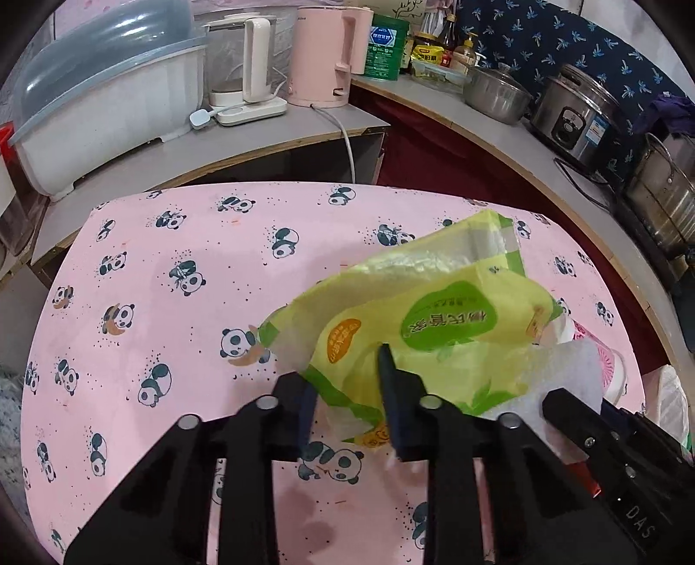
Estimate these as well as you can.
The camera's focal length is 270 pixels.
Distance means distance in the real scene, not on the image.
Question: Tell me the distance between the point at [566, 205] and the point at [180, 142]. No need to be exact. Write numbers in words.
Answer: six hundred thirty-eight millimetres

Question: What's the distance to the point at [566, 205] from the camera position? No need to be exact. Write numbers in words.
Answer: two hundred ninety-eight millimetres

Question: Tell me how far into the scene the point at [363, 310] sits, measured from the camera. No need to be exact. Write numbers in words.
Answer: one hundred two millimetres

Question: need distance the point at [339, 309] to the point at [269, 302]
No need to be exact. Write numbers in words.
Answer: ninety-three millimetres

